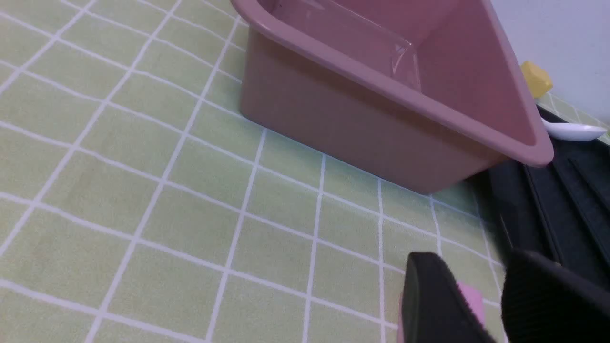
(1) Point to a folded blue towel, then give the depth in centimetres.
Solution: No folded blue towel in view, so I can't say.
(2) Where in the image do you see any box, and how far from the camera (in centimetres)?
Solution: column 358, row 119, 28.1 cm
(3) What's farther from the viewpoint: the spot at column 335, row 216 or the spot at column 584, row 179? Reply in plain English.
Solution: The spot at column 584, row 179 is further away.
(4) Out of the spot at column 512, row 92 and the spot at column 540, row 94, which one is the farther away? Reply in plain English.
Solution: The more distant is the spot at column 540, row 94.
